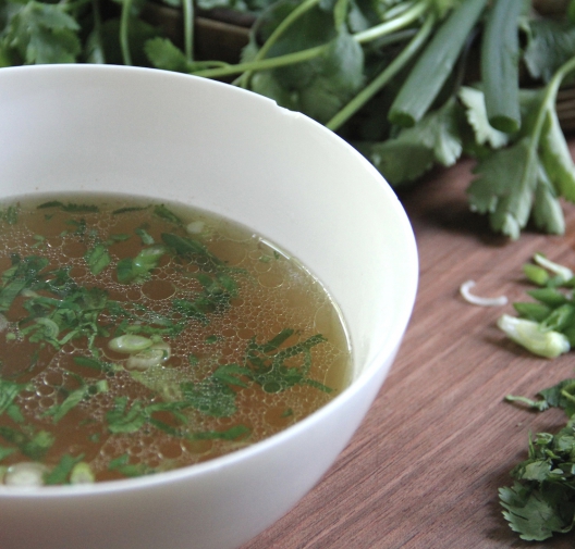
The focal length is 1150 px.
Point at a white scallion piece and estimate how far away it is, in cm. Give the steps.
Location: (534, 336)
Edge pixels: (498, 321), (567, 351)
Apparent size = sqrt((567 - 498)^2 + (351 - 321)^2) = 75 px
Real size ≈ 1.7 cm
Distance from the camera = focal length * real size / apparent size = 1150 * 1.7 / 75 = 26.1 cm
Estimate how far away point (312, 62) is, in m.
0.29
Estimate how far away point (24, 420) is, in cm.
20.8
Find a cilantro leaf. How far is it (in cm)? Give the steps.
Location: (505, 187)
Edge pixels: (497, 231), (521, 139)
Apparent size = sqrt((521 - 497)^2 + (231 - 139)^2) = 95 px
Real size ≈ 2.4 cm
Distance from the camera = focal length * real size / apparent size = 1150 * 2.4 / 95 = 29.1 cm
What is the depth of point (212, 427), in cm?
20.9
